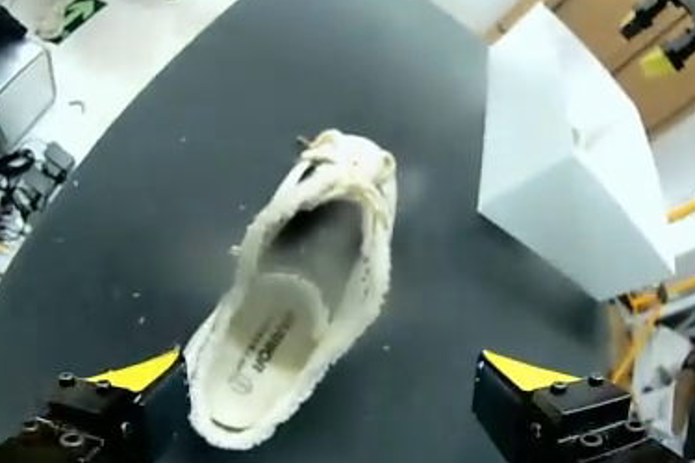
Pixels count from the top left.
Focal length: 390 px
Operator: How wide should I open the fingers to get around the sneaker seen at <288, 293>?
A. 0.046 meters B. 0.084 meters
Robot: B.
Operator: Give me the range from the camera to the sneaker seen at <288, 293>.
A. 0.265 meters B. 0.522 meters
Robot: A.
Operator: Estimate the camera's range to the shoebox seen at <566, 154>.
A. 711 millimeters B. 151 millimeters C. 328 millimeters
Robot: C.
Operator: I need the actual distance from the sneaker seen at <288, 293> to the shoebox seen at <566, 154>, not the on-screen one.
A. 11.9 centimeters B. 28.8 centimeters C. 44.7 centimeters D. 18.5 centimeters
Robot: B.
